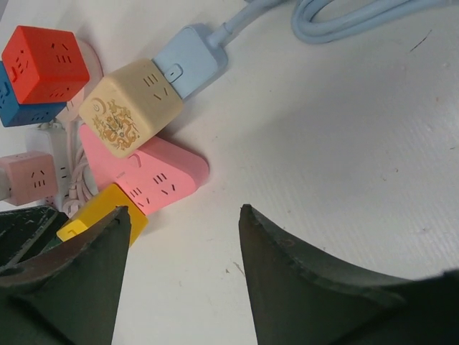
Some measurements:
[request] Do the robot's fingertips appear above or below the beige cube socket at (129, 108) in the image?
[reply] below
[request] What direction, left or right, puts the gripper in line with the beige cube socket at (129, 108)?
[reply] left
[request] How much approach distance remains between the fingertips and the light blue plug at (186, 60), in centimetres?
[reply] 15.4 cm
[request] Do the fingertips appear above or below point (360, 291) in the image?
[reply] above
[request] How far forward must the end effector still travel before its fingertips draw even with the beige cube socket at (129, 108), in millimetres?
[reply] 105 mm
